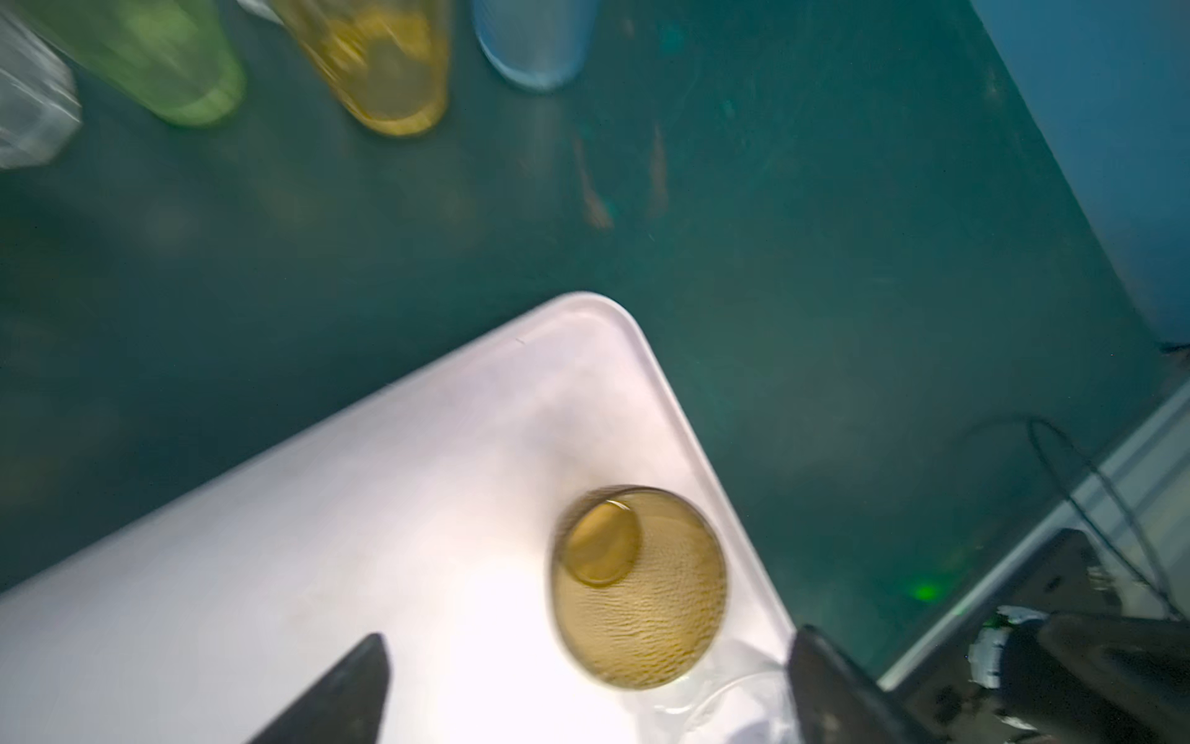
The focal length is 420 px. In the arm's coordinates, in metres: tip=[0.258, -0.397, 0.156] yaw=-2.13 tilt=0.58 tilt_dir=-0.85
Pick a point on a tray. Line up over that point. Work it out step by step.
Tray: at (382, 525)
Spot straight below the gripper: (535, 530)
Offset right in the image ≈ -0.080 m
Offset up in the image ≈ 0.005 m
Image right, in the arm's axes = (cos(yaw), sin(yaw)) = (cos(-2.13), sin(-2.13)) = (-0.531, -0.848)
Image up, in the arm's axes = (-sin(yaw), cos(yaw)) = (0.848, -0.531)
Move = offset right × image right + offset up × image up = -0.080 × (-0.531, -0.848) + 0.005 × (0.848, -0.531) = (0.047, 0.065) m
Target = tip + move = (0.258, -0.397) + (0.047, 0.065) = (0.305, -0.332) m
Distance to move = √(0.047² + 0.065²) = 0.080 m
Already lined up (within 0.02 m)? 0.080 ≥ 0.02, so no
